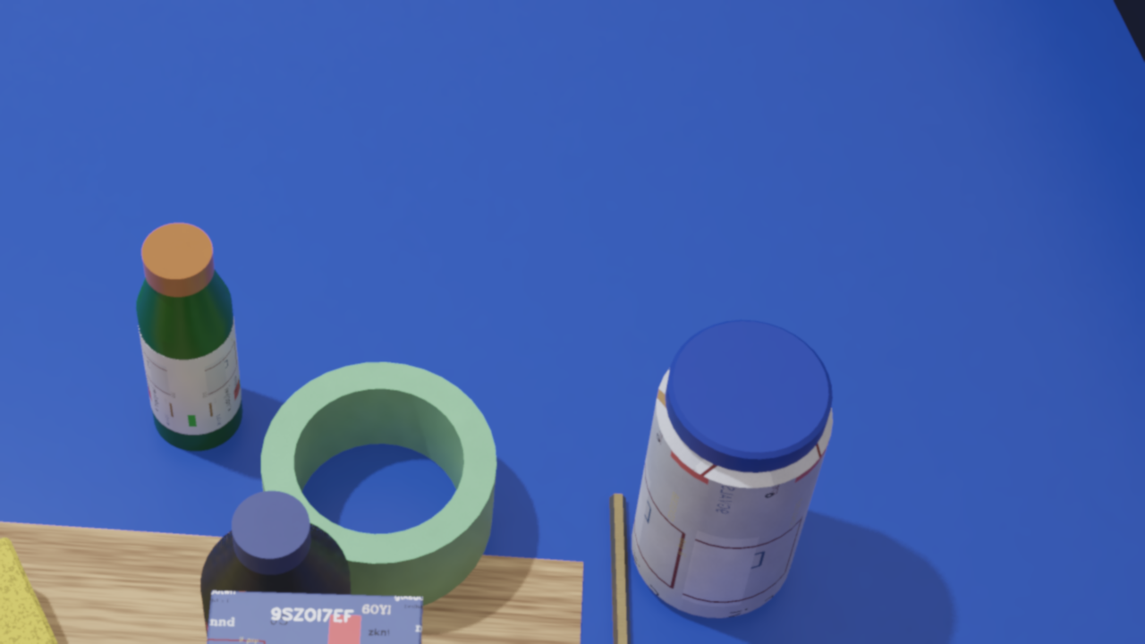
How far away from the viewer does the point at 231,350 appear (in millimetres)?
1013

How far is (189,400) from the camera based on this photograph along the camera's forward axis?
1.021 metres

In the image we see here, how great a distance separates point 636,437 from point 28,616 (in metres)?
0.297

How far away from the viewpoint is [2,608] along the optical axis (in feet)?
3.146

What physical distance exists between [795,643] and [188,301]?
0.313 meters

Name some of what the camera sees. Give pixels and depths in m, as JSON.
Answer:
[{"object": "bottle", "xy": [188, 340], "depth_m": 0.983}]

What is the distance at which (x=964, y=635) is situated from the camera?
1.030 meters

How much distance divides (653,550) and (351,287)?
0.726 feet

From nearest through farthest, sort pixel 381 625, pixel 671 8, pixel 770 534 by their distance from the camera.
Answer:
pixel 381 625
pixel 770 534
pixel 671 8

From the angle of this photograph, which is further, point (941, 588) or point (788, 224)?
point (788, 224)

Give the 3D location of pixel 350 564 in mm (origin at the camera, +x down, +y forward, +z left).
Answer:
(106, 978, 97)

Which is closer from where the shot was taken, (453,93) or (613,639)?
(613,639)

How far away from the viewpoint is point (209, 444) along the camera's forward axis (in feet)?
3.461

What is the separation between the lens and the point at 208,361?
1.001 meters

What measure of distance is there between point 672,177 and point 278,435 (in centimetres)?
27.6

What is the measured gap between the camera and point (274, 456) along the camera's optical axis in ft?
3.288

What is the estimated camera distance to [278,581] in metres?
0.873

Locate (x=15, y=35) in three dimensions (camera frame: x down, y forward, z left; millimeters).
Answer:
(-153, 1196, 296)
